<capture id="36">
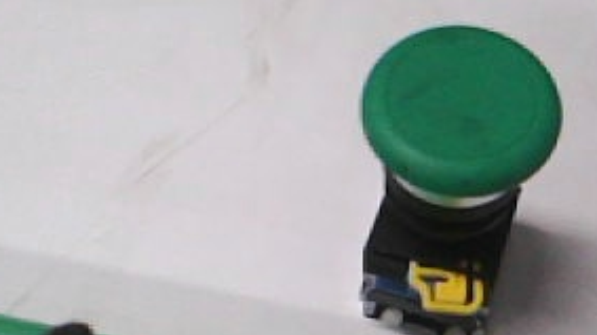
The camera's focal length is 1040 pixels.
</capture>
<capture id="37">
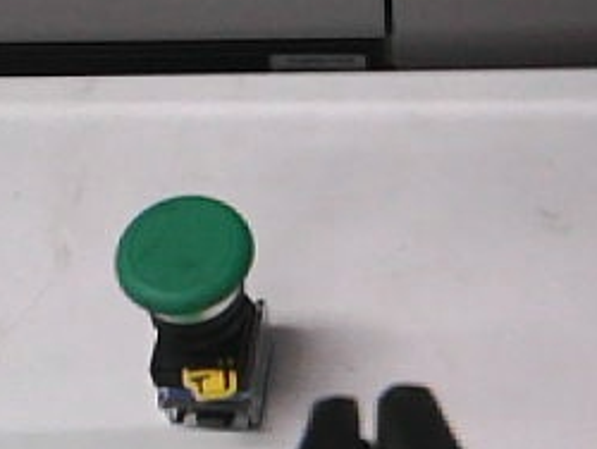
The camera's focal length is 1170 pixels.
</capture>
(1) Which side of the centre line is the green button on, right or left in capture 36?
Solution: right
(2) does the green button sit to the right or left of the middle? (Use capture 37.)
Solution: left
